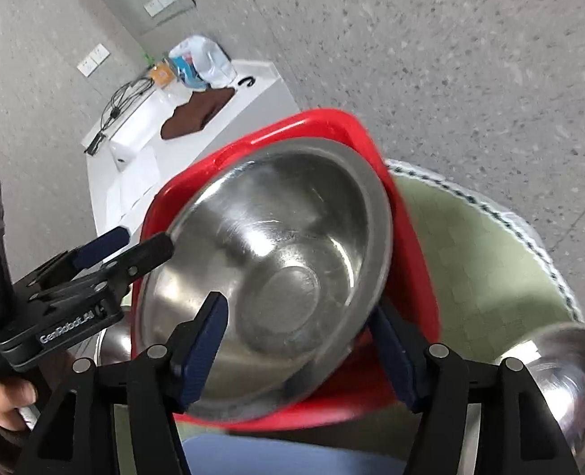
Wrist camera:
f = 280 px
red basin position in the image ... column 409, row 262
